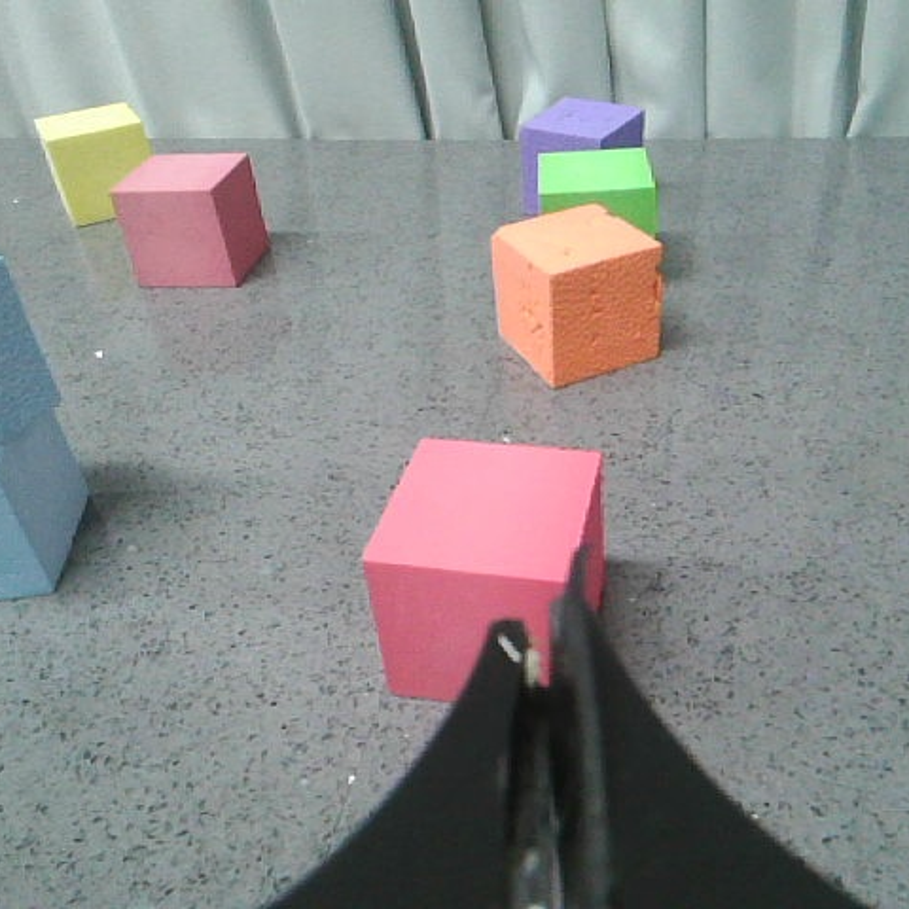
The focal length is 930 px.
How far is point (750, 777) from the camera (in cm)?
27.1
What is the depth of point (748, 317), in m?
0.493
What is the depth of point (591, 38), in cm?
69.8
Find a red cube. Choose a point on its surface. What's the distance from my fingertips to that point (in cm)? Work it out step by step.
Where the fingertips would meet: at (552, 688), depth ≈ 11.7 cm
Red cube: at (190, 218), depth ≈ 52.9 cm
Ahead = object depth - fingertip depth = 52.9 - 11.7 = 41.2 cm
Right of the fingertips ≈ -19.4 cm
Down from the fingertips ≈ -15.3 cm
Total distance = √(ahead² + right² + down²) = √(41.2² + (-19.4)² + (-15.3)²) = 48.0 cm
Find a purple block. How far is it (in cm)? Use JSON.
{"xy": [578, 124], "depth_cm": 58.2}
